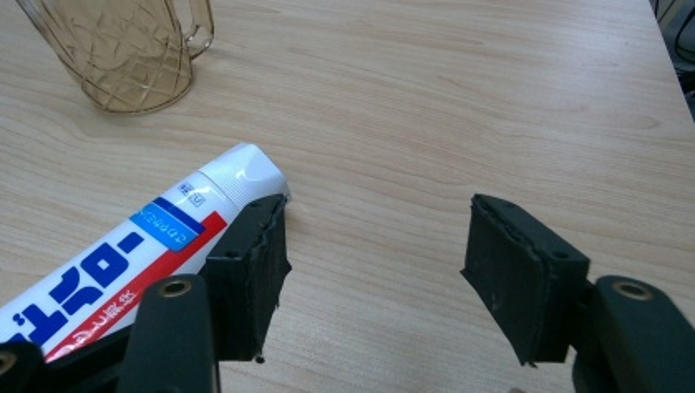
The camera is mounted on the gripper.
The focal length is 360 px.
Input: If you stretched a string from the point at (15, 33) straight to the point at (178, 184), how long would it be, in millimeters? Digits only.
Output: 285
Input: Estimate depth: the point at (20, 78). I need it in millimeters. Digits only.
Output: 258
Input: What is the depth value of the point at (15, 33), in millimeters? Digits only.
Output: 297
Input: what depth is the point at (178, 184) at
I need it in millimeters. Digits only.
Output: 148
